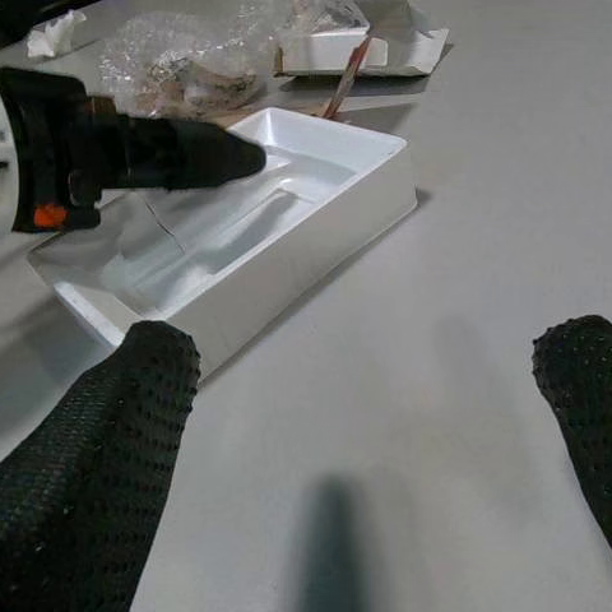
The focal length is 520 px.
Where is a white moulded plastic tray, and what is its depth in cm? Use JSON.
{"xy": [209, 262], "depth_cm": 24.8}
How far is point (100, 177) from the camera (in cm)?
19.8
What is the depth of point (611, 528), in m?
0.08
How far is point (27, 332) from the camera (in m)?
0.26
